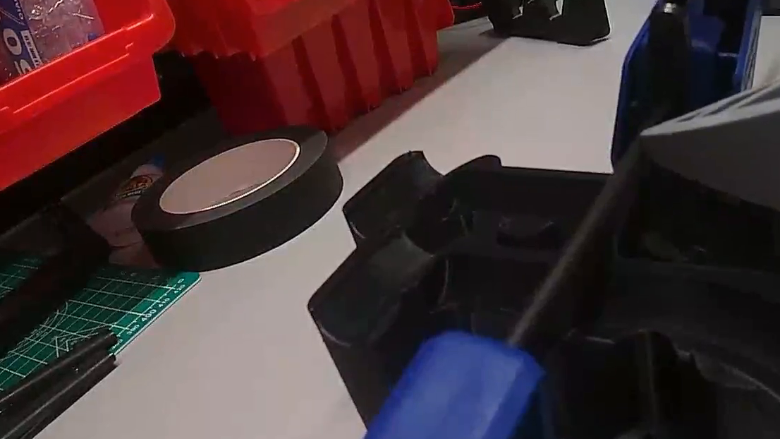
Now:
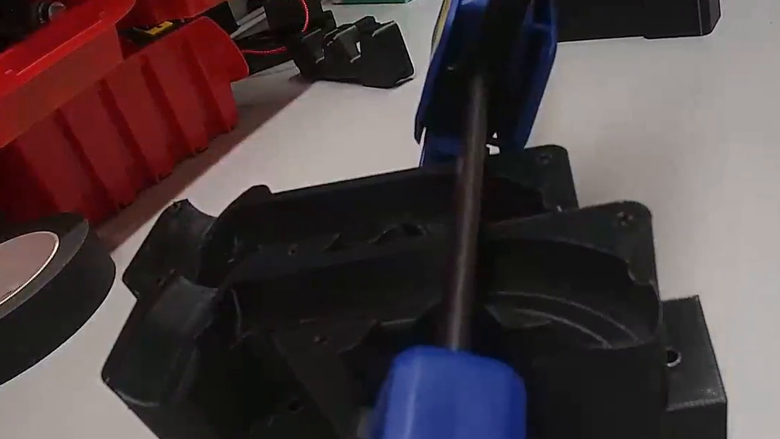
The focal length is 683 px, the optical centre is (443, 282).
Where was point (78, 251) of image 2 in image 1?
[318, 159]
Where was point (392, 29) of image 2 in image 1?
out of view
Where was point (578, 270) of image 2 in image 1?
moved
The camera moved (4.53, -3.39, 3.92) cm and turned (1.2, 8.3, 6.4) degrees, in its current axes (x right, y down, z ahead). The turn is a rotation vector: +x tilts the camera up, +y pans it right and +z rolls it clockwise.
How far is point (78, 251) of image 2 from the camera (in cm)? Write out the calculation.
Same point in image 1: (318, 159)
Lens distortion: too large to triangulate
Depth ≈ 29.4 cm
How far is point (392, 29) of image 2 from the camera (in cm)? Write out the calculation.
Same point in image 1: out of view, so can't triangulate
Depth ≈ 40.6 cm
